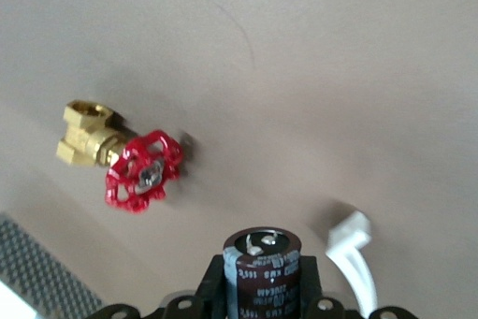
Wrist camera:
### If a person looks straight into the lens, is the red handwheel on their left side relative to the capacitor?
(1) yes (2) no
2

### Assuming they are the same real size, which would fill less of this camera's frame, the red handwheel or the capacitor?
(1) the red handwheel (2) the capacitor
1

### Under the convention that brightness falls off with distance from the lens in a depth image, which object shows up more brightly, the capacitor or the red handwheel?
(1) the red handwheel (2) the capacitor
2

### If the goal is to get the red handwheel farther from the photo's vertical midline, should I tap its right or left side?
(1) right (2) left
1

